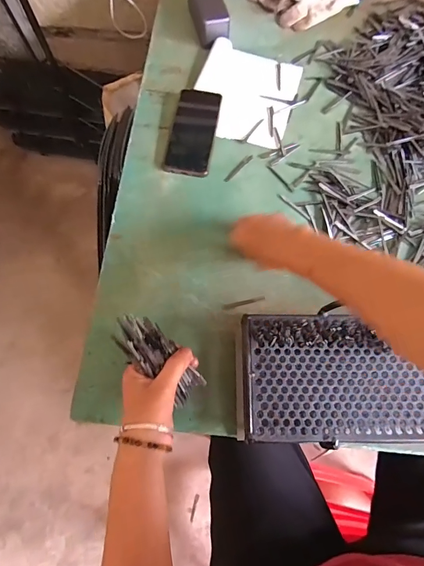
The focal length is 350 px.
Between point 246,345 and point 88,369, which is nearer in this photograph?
point 246,345

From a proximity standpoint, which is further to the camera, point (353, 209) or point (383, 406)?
point (353, 209)

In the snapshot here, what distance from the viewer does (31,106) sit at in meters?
1.235

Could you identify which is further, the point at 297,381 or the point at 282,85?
the point at 282,85

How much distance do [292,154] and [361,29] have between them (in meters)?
0.344

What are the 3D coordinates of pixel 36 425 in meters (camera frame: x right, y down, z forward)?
(-0.528, 0.432, 1.021)

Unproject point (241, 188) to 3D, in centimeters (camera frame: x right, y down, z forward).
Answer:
(4.8, -15.0, 57.6)

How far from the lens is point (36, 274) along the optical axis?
1208mm

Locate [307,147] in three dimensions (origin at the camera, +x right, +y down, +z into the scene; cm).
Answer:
(16.4, -22.8, 61.0)

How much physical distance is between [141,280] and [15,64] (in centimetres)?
108.6

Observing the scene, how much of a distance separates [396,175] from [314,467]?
29.30 inches

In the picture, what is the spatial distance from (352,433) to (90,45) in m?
1.318

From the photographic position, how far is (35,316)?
113.6cm

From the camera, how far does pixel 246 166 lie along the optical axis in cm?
59.6

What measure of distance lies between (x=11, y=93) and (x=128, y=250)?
1.051m

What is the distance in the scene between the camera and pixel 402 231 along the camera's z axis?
539 millimetres

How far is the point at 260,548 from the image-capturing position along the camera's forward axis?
0.427 meters

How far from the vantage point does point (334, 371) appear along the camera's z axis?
0.392 metres

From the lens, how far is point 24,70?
3.879 feet

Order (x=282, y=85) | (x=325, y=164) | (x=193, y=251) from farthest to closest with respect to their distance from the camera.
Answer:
1. (x=282, y=85)
2. (x=325, y=164)
3. (x=193, y=251)

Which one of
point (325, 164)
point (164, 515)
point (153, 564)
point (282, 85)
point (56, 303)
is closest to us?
point (153, 564)

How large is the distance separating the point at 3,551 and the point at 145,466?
918mm

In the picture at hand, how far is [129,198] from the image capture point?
1.861 feet
